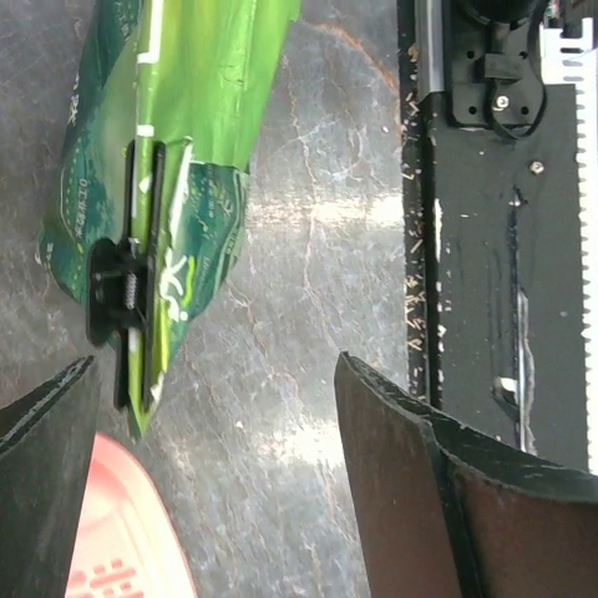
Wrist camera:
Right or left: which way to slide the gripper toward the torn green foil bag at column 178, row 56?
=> Easy: left.
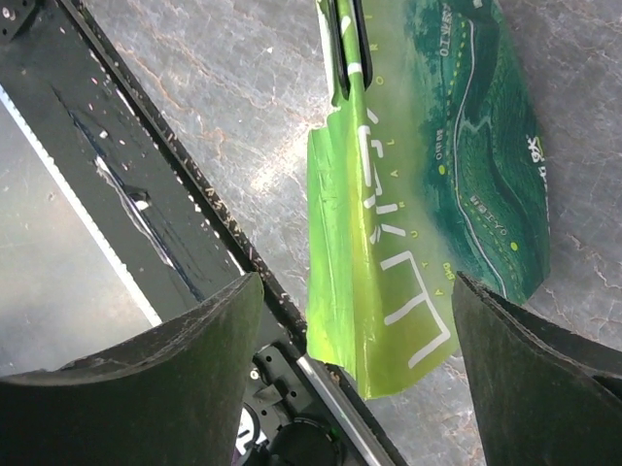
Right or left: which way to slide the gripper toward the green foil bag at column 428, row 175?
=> Easy: right.
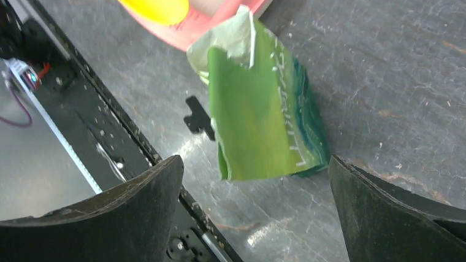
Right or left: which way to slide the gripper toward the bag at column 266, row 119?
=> Easy: right.
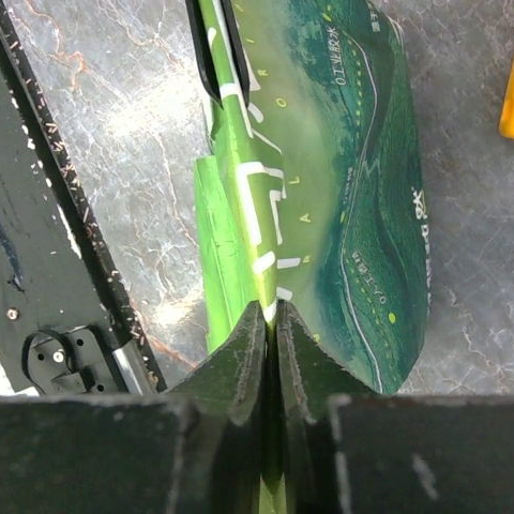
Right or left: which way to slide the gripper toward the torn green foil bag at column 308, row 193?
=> Easy: right.
